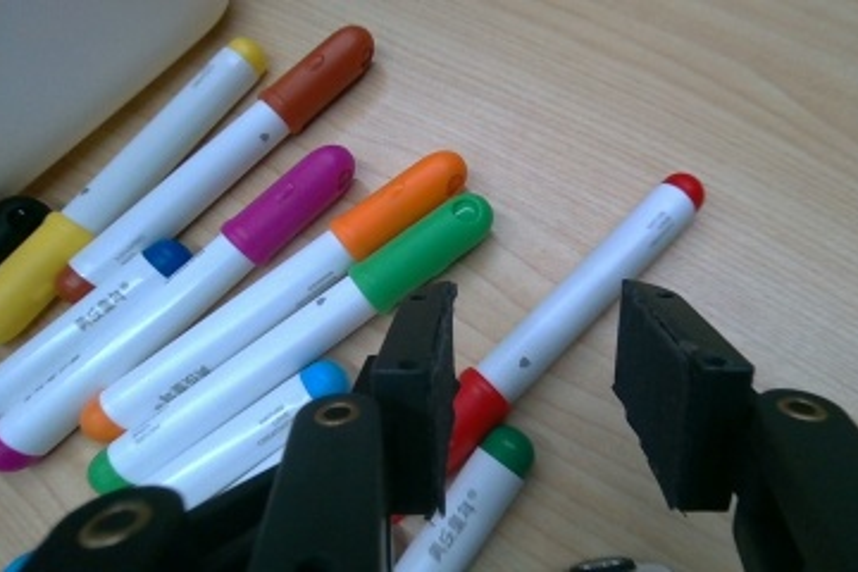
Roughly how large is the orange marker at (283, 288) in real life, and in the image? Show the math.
True size ~ 13.5 cm
Edges: (86, 434), (462, 157)
Size in pixels = sqrt((462 - 86)**2 + (434 - 157)**2) = 467 px
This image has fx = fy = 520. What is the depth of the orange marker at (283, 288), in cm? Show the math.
Distance from the camera = focal length * true size / size in pixels = 520 * 13.5 / 467 = 15.0 cm
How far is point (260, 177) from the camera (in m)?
0.184
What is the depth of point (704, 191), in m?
0.164
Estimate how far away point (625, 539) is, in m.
0.136
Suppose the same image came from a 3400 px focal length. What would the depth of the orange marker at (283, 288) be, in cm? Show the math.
Distance from the camera = focal length * true size / size in pixels = 3400 * 13.5 / 467 = 98.3 cm
